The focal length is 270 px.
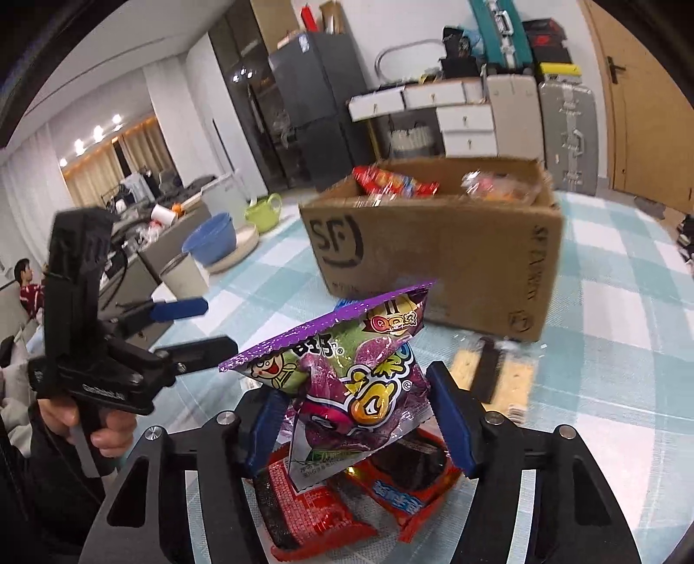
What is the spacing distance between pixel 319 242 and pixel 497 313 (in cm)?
16.7

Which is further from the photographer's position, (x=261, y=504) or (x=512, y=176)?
(x=512, y=176)

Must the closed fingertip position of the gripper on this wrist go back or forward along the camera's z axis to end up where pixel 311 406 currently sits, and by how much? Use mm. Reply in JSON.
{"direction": "back", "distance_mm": 34}

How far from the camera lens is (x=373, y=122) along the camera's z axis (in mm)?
2030

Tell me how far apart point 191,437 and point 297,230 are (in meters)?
0.509

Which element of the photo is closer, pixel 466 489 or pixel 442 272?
pixel 466 489

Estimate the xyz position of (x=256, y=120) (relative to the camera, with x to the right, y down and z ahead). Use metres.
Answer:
(-1.388, -2.416, 2.766)

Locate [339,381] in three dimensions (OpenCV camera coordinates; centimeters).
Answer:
(-0.8, 3.0, 9.7)

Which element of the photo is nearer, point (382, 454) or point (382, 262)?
point (382, 454)

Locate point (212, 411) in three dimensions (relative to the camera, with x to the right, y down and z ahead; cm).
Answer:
(-14.8, 11.1, 22.2)

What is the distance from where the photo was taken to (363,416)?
0.095 meters

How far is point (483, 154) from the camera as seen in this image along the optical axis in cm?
150.3

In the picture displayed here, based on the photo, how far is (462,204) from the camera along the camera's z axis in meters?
0.148

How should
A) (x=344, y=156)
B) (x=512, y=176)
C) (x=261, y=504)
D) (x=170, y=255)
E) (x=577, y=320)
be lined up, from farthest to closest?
(x=344, y=156) → (x=170, y=255) → (x=512, y=176) → (x=577, y=320) → (x=261, y=504)

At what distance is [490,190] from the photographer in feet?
0.619

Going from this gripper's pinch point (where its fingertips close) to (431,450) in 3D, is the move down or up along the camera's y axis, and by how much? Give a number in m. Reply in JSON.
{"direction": "down", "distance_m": 0.046}

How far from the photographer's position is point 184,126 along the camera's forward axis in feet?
9.284

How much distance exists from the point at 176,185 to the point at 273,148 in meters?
1.934

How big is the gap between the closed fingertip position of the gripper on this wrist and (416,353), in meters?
0.101

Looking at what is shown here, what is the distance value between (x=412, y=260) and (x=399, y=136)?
81.59 inches

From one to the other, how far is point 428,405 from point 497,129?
187.6 cm

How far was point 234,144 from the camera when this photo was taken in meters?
3.164

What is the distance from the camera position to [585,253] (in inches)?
9.52

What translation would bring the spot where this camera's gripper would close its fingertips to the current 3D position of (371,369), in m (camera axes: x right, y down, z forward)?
(0.003, -0.010, -0.028)

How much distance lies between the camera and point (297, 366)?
0.316ft

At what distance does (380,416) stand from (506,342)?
0.454ft

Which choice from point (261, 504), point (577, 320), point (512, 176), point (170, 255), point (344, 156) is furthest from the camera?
point (344, 156)
